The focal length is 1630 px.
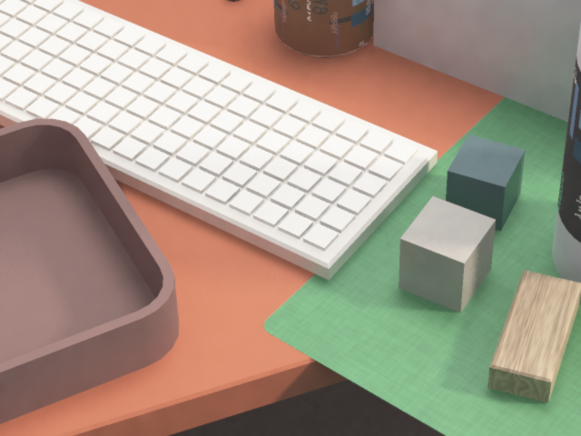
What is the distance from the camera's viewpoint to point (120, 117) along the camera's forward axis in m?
1.102

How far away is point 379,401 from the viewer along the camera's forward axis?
6.166ft

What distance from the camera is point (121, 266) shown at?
1020 millimetres

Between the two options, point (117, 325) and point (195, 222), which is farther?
point (195, 222)

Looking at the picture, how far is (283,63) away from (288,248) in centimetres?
20.2

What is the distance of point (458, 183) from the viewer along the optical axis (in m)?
1.027

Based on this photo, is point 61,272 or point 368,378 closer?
point 368,378

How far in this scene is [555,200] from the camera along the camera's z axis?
1058 millimetres

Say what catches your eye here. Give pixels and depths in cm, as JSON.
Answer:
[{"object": "keyboard", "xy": [207, 132], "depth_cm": 108.9}, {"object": "block", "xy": [535, 336], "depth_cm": 94.6}]

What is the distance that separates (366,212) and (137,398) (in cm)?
19.5

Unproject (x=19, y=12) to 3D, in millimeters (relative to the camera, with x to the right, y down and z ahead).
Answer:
(-198, -150, 1193)

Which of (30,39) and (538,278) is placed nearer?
(538,278)

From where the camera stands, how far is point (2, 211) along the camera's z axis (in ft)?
3.472

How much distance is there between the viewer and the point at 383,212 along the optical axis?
1.040 metres

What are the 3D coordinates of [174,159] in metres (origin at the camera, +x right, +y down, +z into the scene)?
(-0.076, -0.038, 1.070)

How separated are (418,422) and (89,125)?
2.825 ft

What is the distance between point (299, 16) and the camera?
1.147 metres

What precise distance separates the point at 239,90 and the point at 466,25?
0.161 metres
